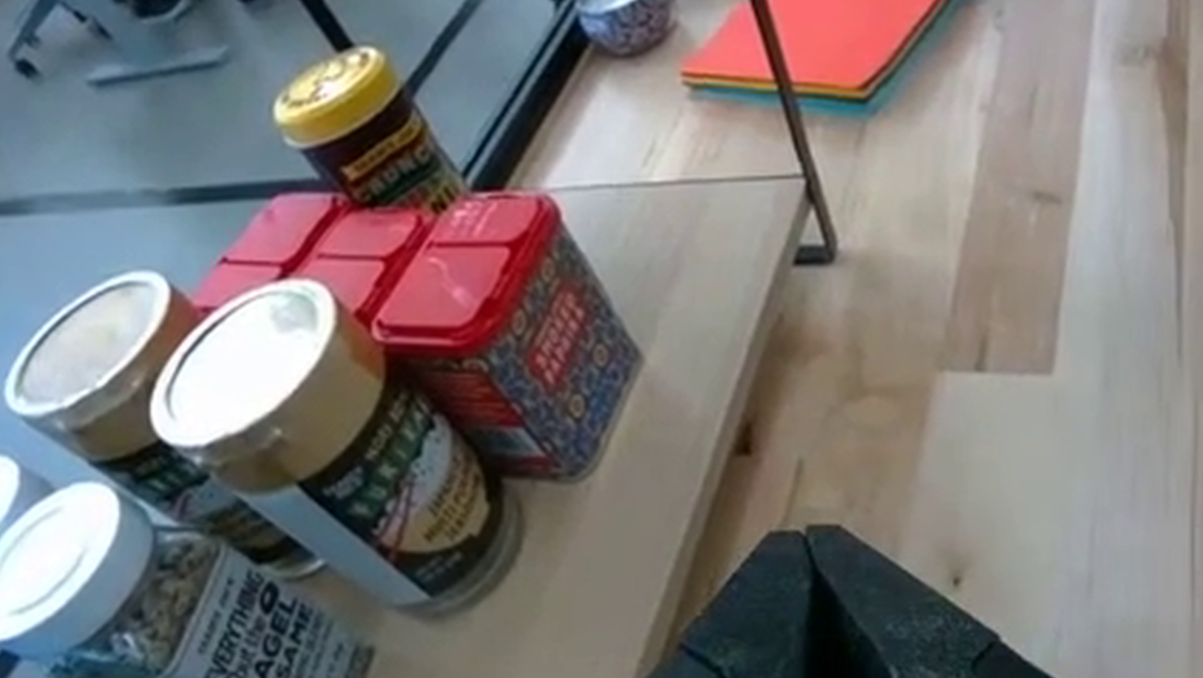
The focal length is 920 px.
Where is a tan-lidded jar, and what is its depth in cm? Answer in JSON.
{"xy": [285, 401], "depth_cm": 23.3}
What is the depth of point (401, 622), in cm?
31.7
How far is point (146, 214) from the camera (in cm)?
264.7
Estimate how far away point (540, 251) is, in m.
0.295
